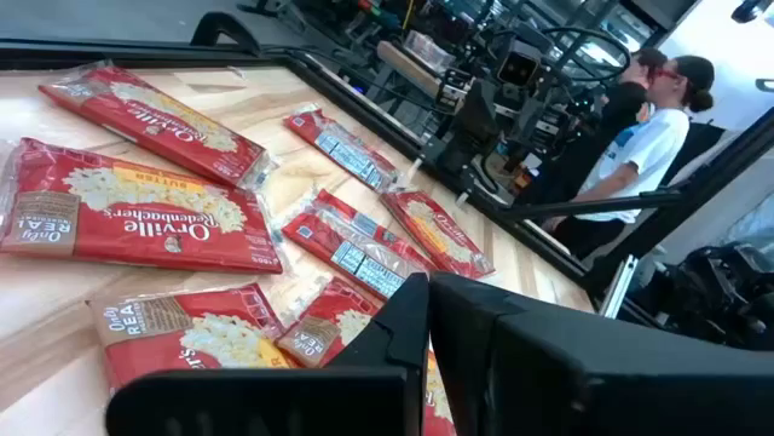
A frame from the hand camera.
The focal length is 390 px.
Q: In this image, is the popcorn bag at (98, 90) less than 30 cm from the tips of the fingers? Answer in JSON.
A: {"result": false}
